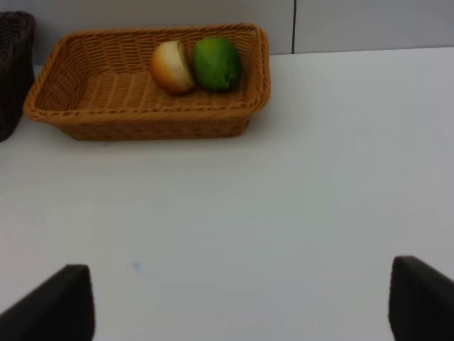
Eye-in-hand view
* **the tan basket seen at (72, 99) maximum length:** 0.28 metres
